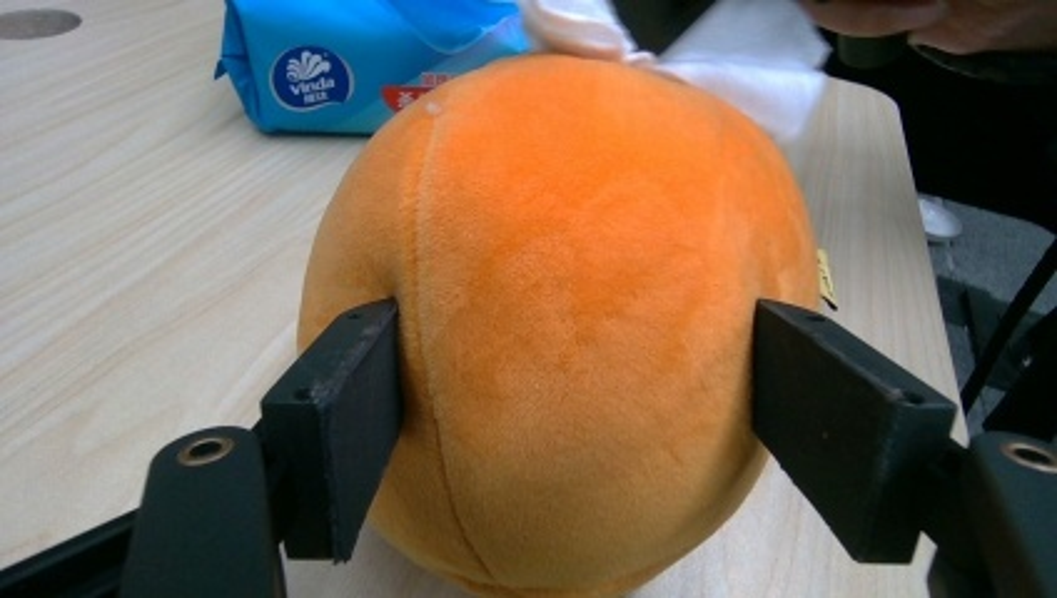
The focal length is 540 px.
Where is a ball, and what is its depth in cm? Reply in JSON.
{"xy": [562, 310], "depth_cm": 7.8}
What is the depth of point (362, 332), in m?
0.07
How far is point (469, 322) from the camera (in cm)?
7.9
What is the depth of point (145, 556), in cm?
4.5
